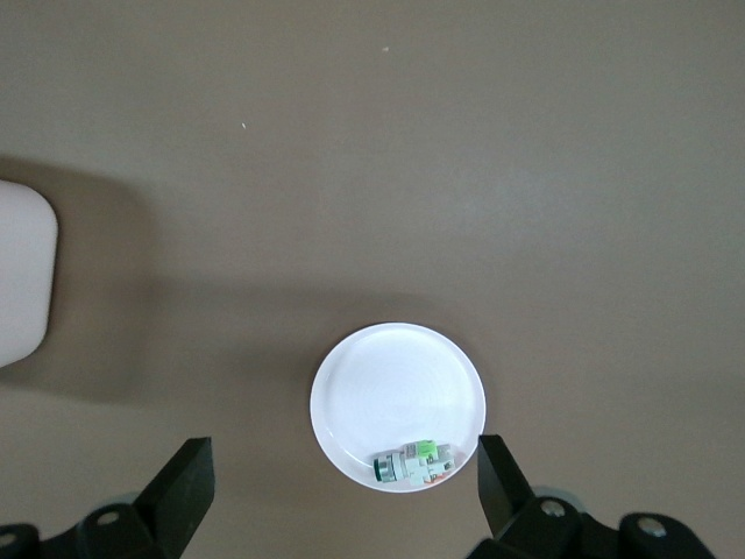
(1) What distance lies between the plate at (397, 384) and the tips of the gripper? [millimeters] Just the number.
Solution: 327
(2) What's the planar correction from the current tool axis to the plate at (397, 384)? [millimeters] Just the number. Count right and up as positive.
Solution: (38, -88)
